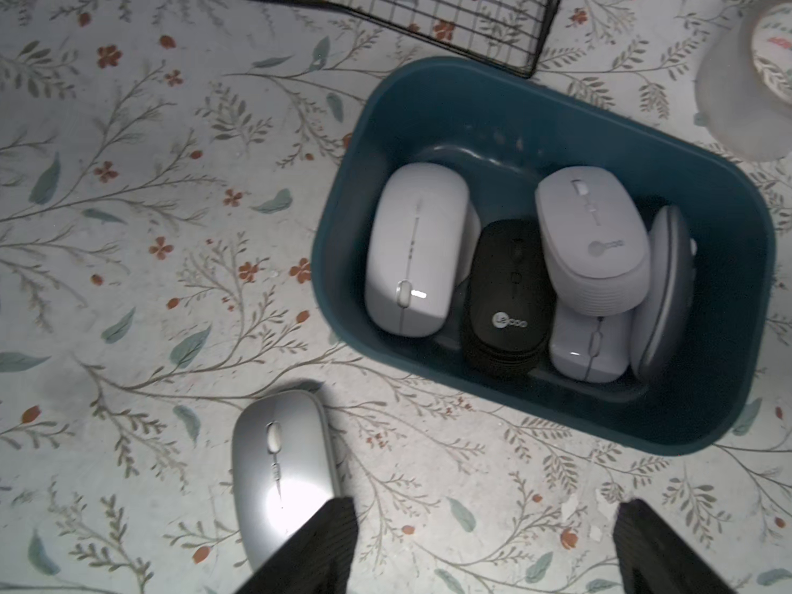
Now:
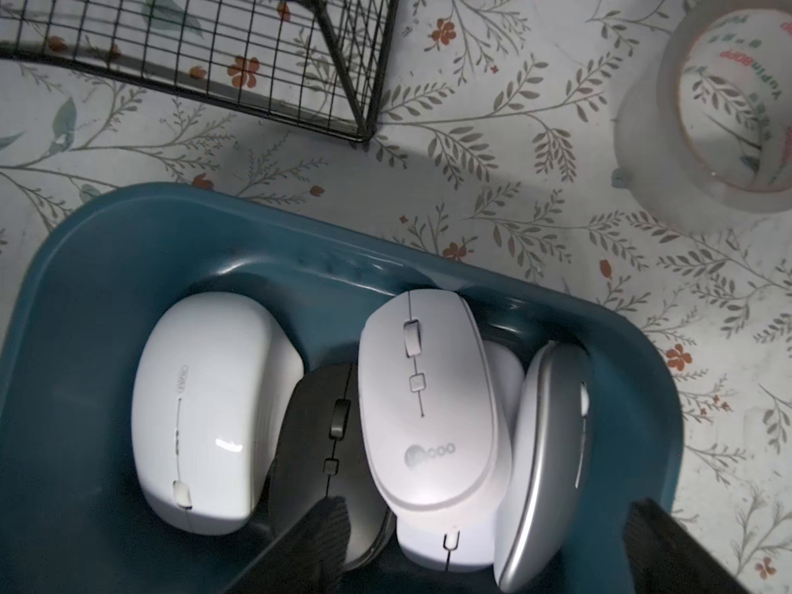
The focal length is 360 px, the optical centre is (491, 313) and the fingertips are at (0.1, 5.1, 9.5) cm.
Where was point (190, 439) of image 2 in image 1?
[421, 249]
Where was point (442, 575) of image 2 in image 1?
[580, 385]
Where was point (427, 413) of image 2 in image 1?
[602, 223]
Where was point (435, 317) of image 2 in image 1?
[592, 178]
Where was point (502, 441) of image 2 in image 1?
[650, 250]
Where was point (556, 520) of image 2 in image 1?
[678, 325]
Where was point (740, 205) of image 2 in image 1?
out of view
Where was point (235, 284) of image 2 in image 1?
[439, 162]
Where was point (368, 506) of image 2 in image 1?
[540, 309]
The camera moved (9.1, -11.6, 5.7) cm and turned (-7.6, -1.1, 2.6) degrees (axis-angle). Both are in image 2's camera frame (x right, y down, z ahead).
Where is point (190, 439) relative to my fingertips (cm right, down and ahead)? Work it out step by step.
Same point in image 1: (421, 249)
Lens distortion: small
Corrected for the turn = (421, 249) rotated by (7.6, 1.1, -2.6) degrees = (422, 202)
Parallax in y = 202 − 439 = -237 px
Pixels from centre = 202 − 313 = -111 px
Depth = (focal length × move down − pixels from centre × move ahead) / parallax = (360 × (-11.6) − (-111) × 5.7) / (-237) = (-4176 − (-632.7)) / (-237) = -3543.3 / (-237) = 15.0 cm
Right of the camera ≈ -12.5 cm
Down from the camera ≈ 4.9 cm
Offset = (right, down, depth) − fingertips = (-12.5, 4.9, 15.0) − (0.1, 5.1, 9.5) = (-12.6, -0.2, 5.5) cm
If I closed now, would that point be between the fingertips? no
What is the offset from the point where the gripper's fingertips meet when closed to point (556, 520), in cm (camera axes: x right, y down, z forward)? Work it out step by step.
Same point in image 1: (678, 325)
Lens distortion: small
Corrected for the turn = (678, 325) rotated by (7.6, 1.1, -2.6) degrees = (687, 268)
Parallax in y = 268 − 520 = -252 px
Pixels from centre = 268 − 313 = -45 px
Depth = (focal length × move down − pixels from centre × move ahead) / parallax = (360 × (-11.6) − (-45) × 5.7) / (-252) = (-4176 − (-256.5)) / (-252) = -3919.5 / (-252) = 15.6 cm
Right of the camera ≈ 2.8 cm
Down from the camera ≈ 8.4 cm
Offset = (right, down, depth) − fingertips = (2.8, 8.4, 15.6) − (0.1, 5.1, 9.5) = (2.7, 3.3, 6.1) cm
If I closed now, would that point be between the fingertips? no
